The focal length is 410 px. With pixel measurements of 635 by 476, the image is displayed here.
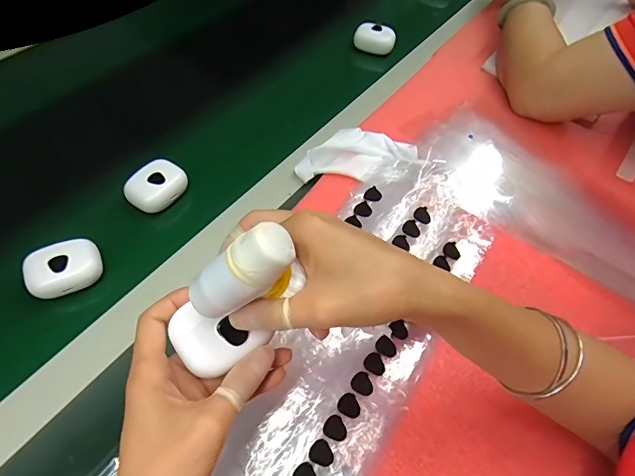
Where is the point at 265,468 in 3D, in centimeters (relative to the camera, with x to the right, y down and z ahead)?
(-3.6, 16.0, 28.6)

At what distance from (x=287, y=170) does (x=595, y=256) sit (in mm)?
323

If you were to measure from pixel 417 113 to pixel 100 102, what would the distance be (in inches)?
24.13

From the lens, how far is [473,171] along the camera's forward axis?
46.5 centimetres

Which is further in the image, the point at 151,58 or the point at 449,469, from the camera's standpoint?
the point at 151,58

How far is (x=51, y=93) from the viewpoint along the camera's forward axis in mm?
704

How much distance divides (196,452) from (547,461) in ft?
0.87

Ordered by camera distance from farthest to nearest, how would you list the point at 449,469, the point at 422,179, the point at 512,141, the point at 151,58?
the point at 151,58 → the point at 512,141 → the point at 422,179 → the point at 449,469

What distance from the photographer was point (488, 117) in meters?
0.52

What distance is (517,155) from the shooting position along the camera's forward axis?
0.48 metres

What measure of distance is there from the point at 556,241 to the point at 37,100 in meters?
0.80

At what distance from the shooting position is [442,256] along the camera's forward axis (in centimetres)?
38.4

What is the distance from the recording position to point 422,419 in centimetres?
31.6

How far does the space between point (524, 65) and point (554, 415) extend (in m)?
0.45

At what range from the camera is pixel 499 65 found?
560 millimetres

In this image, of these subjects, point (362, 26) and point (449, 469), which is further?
point (362, 26)

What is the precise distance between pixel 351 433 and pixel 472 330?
0.13 metres

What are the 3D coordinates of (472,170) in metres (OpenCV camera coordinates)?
(0.175, -0.076, 0.465)

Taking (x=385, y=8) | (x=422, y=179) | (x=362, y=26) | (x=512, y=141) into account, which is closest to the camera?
(x=422, y=179)

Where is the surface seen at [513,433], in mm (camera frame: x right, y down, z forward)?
(151, 150, 317)

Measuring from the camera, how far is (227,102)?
2.940 feet

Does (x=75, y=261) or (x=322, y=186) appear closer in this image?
(x=75, y=261)

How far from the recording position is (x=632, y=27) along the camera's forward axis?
416 millimetres
